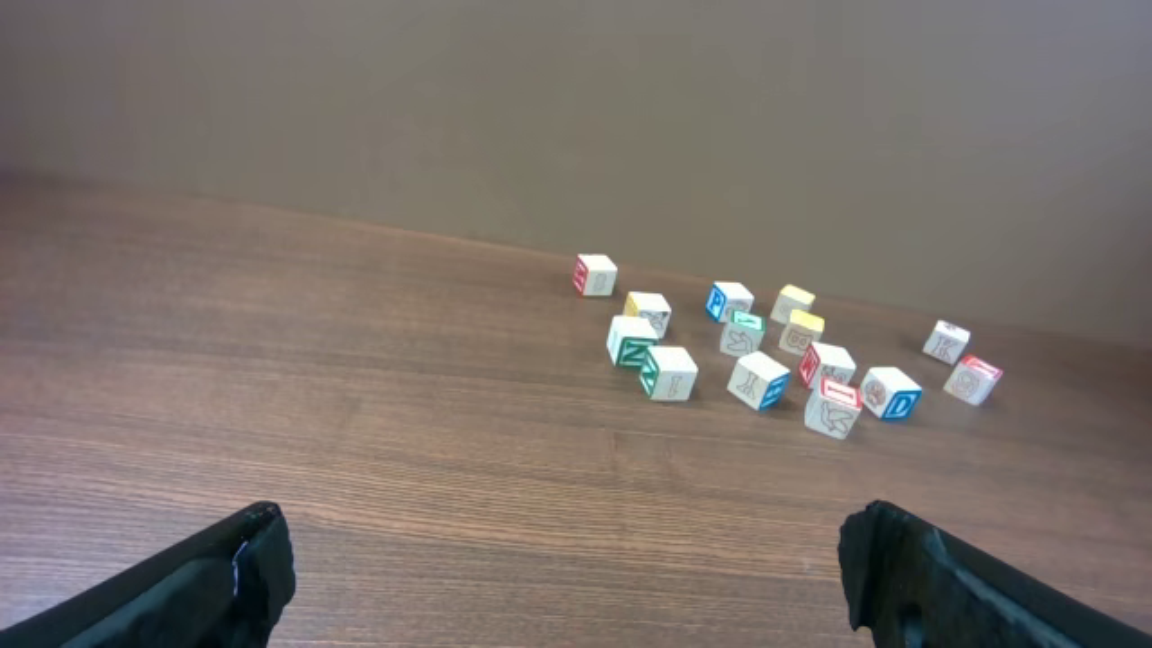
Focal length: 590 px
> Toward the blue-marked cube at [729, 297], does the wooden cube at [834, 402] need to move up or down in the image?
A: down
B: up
B: up
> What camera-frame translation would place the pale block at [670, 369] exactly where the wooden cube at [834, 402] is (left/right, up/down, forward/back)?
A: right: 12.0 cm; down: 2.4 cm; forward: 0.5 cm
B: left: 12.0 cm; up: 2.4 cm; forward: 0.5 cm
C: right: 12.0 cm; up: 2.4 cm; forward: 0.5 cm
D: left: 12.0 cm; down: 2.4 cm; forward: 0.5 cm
A: right: 12.0 cm; down: 2.4 cm; forward: 0.5 cm
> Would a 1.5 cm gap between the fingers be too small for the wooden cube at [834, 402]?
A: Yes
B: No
A: Yes
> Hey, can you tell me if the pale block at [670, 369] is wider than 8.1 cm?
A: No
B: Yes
A: No
